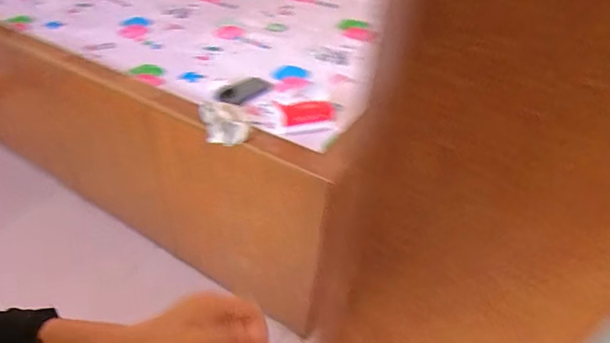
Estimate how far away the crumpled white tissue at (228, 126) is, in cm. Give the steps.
Endpoints: (202, 123), (250, 123)
Actual size ≈ 11.6 cm
Size in pixels = 250 - 202 = 48 px
Focal length ≈ 440 px
Distance = focal length × actual size / size in pixels = 440 × 11.6 / 48 = 106.3 cm
